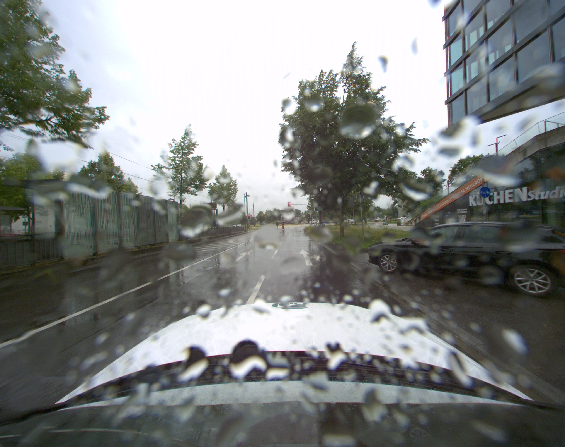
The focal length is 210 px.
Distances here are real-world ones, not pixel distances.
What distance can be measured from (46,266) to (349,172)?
1450 centimetres

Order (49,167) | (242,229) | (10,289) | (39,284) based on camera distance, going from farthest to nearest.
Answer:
1. (242,229)
2. (49,167)
3. (39,284)
4. (10,289)

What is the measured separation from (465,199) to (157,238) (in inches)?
1040

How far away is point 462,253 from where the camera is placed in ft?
15.7

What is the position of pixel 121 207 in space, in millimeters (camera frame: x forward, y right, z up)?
(9499, -7398, 651)

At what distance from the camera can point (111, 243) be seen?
898 centimetres

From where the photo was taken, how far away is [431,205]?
2614 centimetres

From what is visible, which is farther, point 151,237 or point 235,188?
point 235,188

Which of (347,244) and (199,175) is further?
(199,175)

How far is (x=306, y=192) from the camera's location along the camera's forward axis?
2541 cm

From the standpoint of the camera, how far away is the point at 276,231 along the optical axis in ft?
135

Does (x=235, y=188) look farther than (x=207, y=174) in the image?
Yes

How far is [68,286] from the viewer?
6824mm

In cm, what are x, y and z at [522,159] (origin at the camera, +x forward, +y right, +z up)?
(1508, 1686, 442)

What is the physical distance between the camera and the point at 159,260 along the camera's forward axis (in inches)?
474

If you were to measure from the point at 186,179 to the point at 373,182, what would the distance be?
13.1m

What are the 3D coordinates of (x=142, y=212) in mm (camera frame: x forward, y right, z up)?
(11006, -7504, 475)

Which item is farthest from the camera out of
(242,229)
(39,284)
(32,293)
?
(242,229)

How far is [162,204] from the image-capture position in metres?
12.7

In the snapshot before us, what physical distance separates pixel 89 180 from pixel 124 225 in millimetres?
37808

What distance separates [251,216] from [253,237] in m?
17.2

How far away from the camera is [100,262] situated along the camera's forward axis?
7952 mm

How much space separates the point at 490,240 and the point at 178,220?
50.2 ft
